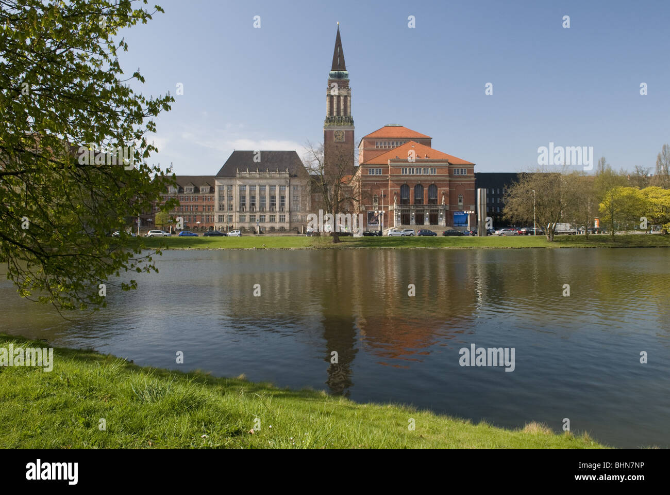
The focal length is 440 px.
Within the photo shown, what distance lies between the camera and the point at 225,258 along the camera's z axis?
5119 centimetres

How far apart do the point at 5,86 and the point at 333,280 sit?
2295 centimetres

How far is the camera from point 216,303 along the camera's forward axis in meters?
21.8

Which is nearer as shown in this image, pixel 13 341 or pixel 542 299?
pixel 13 341

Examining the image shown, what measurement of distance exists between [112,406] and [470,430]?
18.7 ft

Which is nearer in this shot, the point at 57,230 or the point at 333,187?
the point at 57,230

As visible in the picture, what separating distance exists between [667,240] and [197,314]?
79.1 metres

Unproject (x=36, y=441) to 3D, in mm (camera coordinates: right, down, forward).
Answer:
(-3580, 2327, 5324)

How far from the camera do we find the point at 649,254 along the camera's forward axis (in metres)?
54.0

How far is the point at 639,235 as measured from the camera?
7888 centimetres

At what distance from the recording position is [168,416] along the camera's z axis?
20.2ft

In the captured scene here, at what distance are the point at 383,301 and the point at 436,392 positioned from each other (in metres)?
11.5

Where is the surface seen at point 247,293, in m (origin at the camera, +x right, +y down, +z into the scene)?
(-4.95, 2.61, 24.95)

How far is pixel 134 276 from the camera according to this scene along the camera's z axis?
34.4 metres

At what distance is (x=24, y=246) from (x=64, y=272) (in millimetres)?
911

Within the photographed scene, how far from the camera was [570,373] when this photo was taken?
11.4m

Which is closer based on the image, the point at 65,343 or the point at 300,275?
the point at 65,343

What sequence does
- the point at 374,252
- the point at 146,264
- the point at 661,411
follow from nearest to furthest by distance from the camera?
the point at 661,411
the point at 146,264
the point at 374,252

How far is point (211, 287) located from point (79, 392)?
2076 centimetres

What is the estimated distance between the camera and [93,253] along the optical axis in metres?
10.2

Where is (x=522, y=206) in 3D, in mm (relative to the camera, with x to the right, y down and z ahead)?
(29921, -6567, 70625)

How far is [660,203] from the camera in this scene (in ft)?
253

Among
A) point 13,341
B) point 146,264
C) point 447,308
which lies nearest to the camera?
point 13,341
